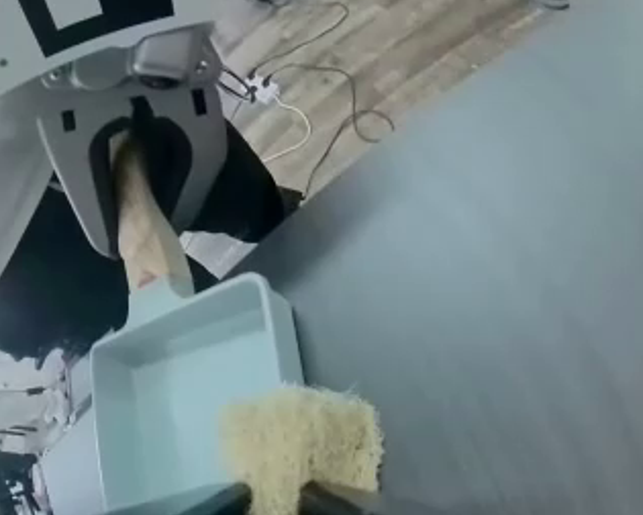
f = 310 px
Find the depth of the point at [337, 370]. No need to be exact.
15 cm.
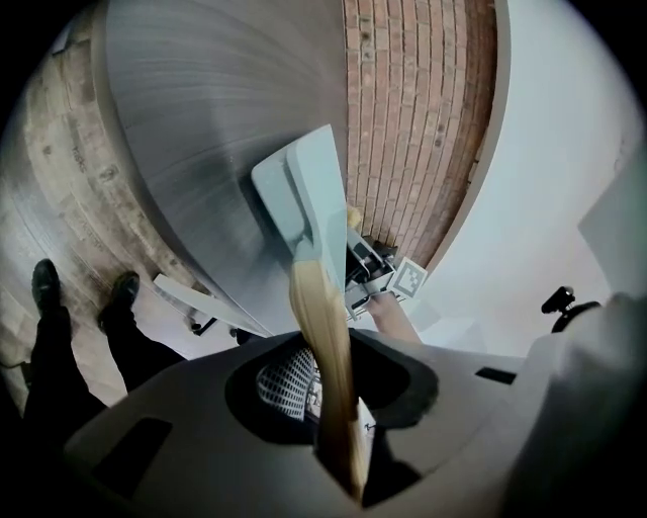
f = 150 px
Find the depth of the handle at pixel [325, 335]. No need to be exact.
8 cm.
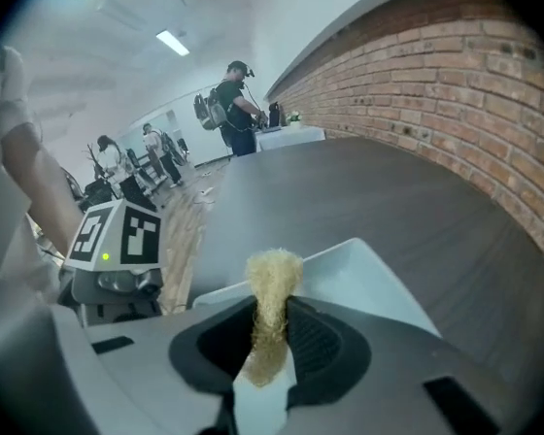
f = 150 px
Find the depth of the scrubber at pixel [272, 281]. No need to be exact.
10 cm.
